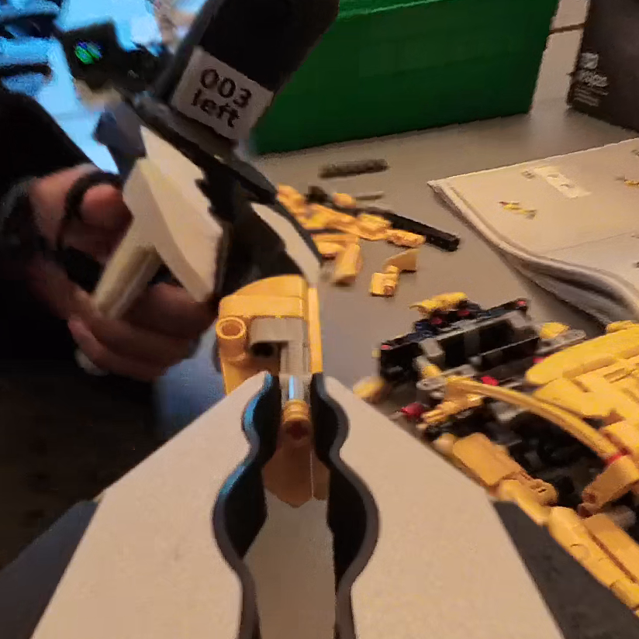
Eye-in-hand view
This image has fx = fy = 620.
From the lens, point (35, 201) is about 31.4 cm away.
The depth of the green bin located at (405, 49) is 59.2 cm.
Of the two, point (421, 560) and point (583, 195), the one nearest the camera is point (421, 560).
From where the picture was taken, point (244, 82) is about 30.7 cm away.
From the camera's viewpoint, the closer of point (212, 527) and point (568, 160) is point (212, 527).
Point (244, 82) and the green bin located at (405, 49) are 32.6 cm apart.
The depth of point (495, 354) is 28.7 cm.
